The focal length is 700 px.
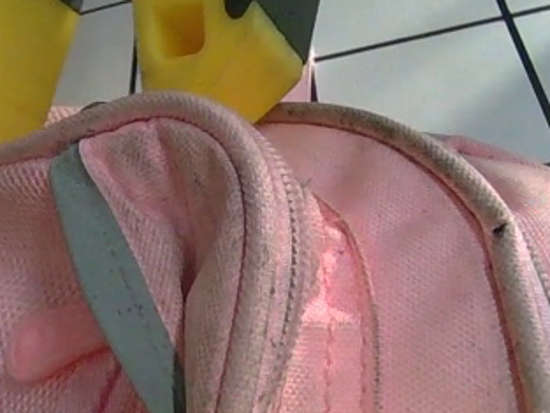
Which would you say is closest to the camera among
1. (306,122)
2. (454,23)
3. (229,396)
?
(229,396)

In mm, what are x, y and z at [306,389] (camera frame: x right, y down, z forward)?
(4, 26, 99)

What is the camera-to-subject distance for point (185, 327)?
97 millimetres

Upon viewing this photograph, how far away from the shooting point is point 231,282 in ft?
0.30

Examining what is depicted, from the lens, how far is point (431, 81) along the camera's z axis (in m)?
0.35

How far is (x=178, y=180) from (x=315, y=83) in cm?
26.3

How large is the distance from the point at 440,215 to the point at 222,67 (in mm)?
48

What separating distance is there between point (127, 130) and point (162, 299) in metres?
0.04

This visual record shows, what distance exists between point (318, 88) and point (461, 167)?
0.801ft

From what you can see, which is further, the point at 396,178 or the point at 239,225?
the point at 396,178

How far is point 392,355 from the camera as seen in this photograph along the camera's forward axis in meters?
0.11

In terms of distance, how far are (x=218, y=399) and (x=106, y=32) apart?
39.5cm

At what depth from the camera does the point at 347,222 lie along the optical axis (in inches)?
4.98

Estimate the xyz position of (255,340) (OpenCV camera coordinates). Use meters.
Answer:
(-0.002, 0.016, 0.084)

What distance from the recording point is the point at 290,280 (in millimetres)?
92

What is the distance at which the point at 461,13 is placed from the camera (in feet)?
1.24

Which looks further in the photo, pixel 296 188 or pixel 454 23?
pixel 454 23

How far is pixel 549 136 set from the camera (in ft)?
1.04

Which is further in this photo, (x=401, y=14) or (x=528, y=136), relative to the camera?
(x=401, y=14)

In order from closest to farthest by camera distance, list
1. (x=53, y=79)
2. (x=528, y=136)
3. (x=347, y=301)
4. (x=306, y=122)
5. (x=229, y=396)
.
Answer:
(x=229, y=396)
(x=347, y=301)
(x=306, y=122)
(x=53, y=79)
(x=528, y=136)

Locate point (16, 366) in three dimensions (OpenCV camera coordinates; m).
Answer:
(-0.053, 0.033, 0.137)

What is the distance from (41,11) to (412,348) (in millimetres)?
131

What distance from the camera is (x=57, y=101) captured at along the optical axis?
0.41m
